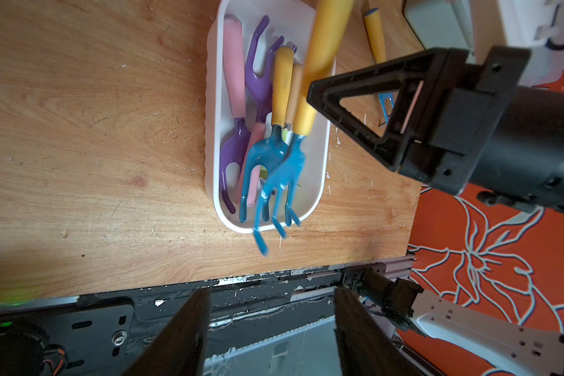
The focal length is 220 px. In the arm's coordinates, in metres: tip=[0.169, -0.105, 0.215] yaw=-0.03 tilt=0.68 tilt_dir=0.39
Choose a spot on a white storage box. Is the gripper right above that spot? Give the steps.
White storage box: pixel (251, 1)
Going straight down, the gripper lands at: (166, 190)
Gap right in the image ~ 0.091 m
Gap up in the image ~ 0.189 m
Image right, in the arm's axes = (cos(yaw), sin(yaw)) = (cos(-0.03), sin(-0.03)) = (1.000, -0.030)
Image up, in the arm's axes = (-sin(yaw), cos(yaw)) = (0.030, 1.000)
Move = gap right * image right + gap up * image up = 0.091 * (1.000, -0.030) + 0.189 * (0.030, 1.000) = (0.097, 0.186) m
Goal = tip + move = (0.169, -0.105) + (0.097, 0.186) = (0.266, 0.081) m
Distance to move = sqrt(0.097**2 + 0.186**2) = 0.210 m
Lined up (within 0.02 m)? 0.210 >= 0.02, so no
